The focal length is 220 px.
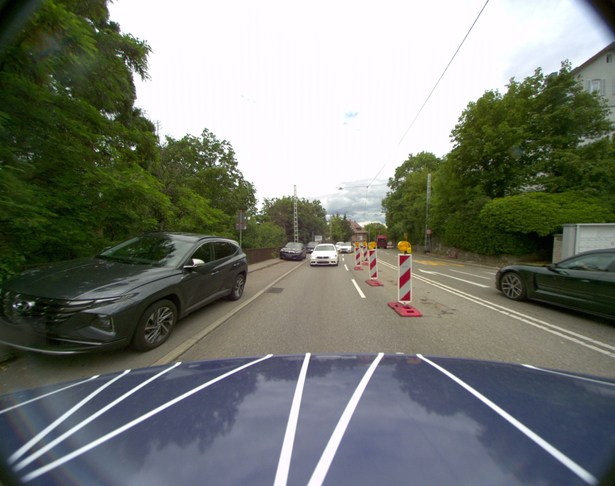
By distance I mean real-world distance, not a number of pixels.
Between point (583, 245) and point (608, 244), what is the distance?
4.06ft

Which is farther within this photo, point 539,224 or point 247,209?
point 247,209

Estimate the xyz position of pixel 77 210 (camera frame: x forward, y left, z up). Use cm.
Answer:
(405, 434, 66)

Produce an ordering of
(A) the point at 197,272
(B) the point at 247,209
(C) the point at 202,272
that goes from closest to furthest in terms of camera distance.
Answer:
(A) the point at 197,272, (C) the point at 202,272, (B) the point at 247,209

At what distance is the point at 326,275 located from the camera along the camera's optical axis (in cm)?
1093

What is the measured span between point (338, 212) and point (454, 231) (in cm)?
5977

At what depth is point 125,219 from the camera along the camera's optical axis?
15.6ft

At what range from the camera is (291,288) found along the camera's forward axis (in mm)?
7967

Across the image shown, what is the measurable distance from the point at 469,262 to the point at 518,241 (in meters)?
3.77

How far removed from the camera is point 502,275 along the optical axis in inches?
445

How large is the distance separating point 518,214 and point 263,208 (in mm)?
35382

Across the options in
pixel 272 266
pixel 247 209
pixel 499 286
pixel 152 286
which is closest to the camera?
pixel 152 286

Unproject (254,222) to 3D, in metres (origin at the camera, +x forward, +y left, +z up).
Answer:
(15.34, 3.87, 1.65)

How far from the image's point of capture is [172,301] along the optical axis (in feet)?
10.7

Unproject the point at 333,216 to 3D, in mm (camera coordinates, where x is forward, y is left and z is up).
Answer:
(65370, -7663, 8638)

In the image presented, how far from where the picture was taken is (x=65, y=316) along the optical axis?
7.62ft

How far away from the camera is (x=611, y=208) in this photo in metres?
11.1

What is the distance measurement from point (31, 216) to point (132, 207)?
51.5 inches

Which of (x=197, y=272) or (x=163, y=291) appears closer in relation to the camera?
(x=163, y=291)

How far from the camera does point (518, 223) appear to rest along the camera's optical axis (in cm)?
1191

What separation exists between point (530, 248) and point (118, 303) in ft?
60.3

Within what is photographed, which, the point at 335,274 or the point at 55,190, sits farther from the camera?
the point at 335,274

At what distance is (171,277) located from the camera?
3.48 m
